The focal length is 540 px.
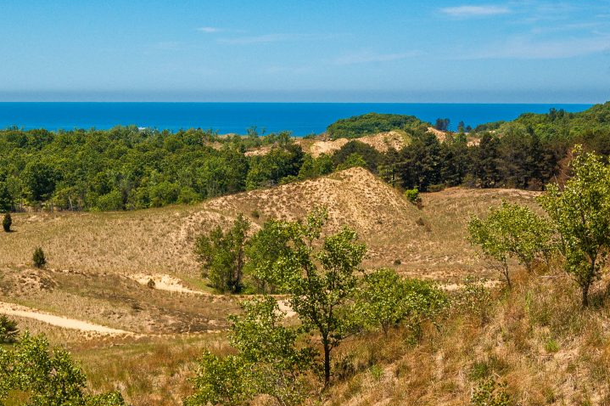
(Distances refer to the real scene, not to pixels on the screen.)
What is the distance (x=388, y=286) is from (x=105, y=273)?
173ft

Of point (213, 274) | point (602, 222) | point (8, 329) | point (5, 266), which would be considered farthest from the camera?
point (213, 274)

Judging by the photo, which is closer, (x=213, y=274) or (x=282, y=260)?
(x=282, y=260)

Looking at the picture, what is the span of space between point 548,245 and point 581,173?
5.32 meters

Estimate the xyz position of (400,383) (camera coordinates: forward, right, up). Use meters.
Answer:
(18.13, 3.19, -6.06)

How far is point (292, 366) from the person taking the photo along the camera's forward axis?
63.4 feet

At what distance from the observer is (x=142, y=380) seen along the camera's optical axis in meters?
26.2

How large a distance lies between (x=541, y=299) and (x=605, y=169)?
5.02 metres

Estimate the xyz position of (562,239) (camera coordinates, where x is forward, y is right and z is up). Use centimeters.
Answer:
(1857, 846, -122)

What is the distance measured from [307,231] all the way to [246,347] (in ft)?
15.9

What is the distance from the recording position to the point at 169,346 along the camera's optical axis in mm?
33151

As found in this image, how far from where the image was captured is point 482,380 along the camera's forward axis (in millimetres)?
16293

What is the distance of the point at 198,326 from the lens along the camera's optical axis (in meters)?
49.6

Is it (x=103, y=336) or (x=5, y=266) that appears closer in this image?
(x=103, y=336)

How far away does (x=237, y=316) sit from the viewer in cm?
2008

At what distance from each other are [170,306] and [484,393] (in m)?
48.0

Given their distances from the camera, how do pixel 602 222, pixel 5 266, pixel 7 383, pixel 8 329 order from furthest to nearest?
pixel 5 266, pixel 8 329, pixel 602 222, pixel 7 383

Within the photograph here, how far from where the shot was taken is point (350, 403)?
17.9 meters

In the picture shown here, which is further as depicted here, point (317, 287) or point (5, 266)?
point (5, 266)

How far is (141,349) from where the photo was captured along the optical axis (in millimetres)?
33975

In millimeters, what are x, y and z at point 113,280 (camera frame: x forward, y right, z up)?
(64180, -23683, -9590)

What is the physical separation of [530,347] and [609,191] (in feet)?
17.6

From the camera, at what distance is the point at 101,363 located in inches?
1160
